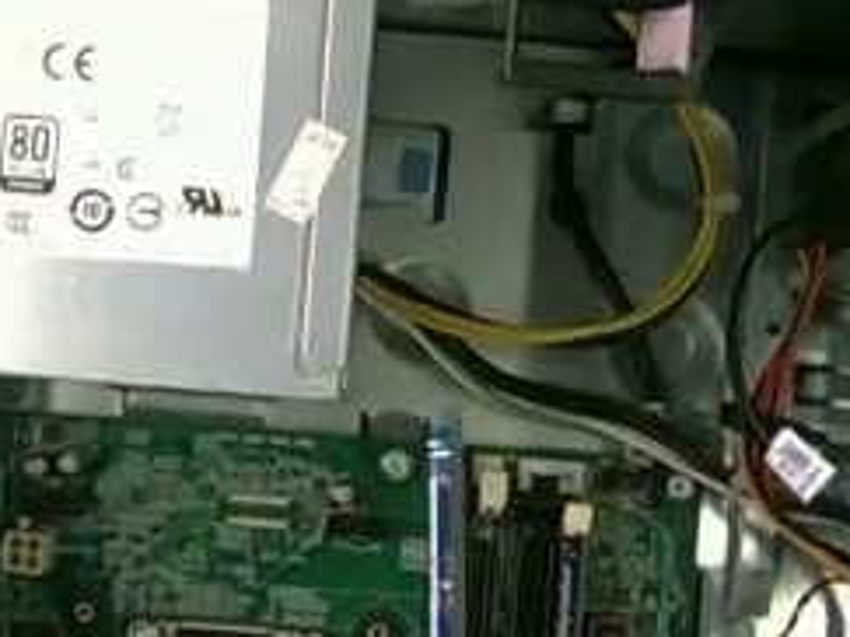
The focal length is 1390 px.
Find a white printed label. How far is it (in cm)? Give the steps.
Pixel: (295, 187)
Edges: (284, 214), (328, 126)
Size in the image = √((328 - 284)² + (214 - 126)²) = 98 px
Real size ≈ 1.5 cm
Depth = focal length · real size / size in the image = 1390 · 1.5 / 98 = 21.3 cm
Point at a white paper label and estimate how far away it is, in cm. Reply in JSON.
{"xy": [64, 117], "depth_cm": 21.5}
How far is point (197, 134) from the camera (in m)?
0.21
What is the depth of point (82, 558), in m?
0.35
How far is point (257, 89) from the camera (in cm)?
21.5
